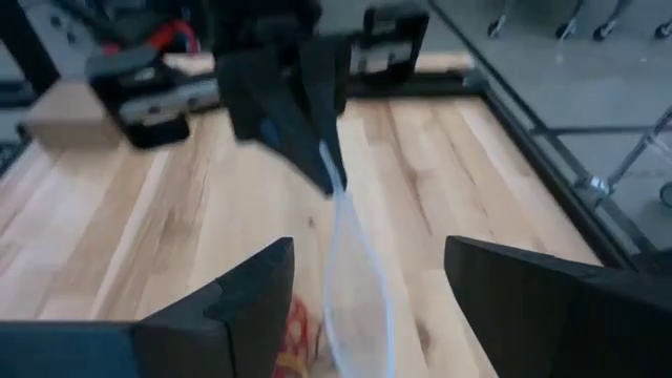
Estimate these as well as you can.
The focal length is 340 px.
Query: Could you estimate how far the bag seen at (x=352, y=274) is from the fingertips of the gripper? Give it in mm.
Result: My estimate: 259 mm.
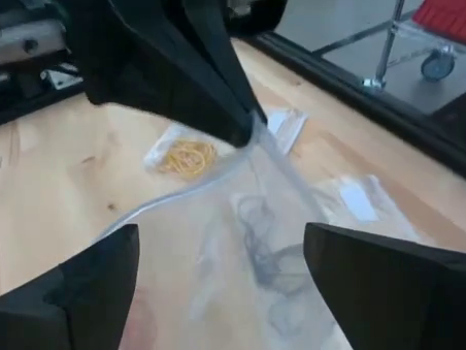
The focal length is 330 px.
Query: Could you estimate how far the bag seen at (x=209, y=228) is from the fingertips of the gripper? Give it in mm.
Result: My estimate: 225 mm.
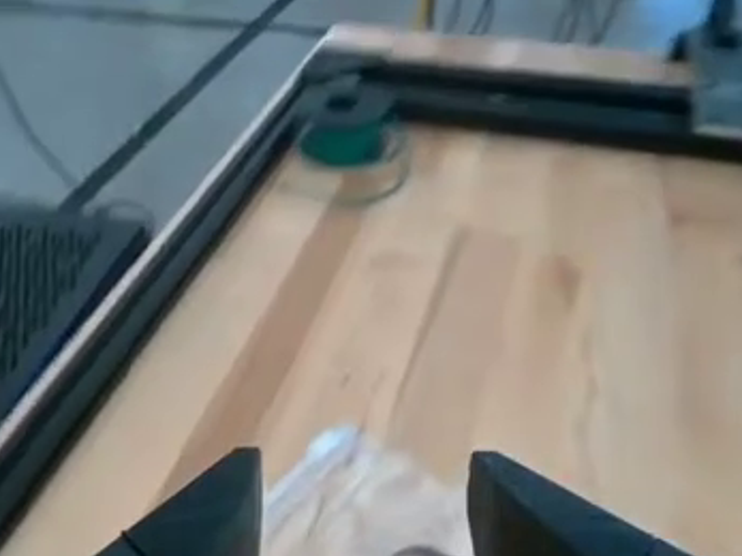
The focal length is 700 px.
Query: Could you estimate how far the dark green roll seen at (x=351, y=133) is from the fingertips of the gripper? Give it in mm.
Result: My estimate: 418 mm.
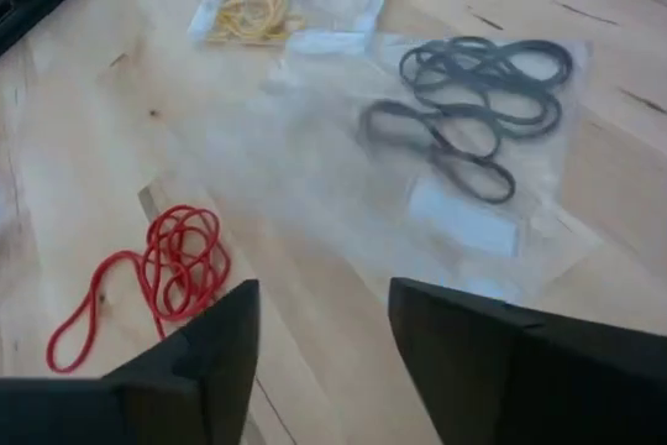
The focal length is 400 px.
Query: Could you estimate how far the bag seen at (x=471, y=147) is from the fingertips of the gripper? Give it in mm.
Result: My estimate: 130 mm.
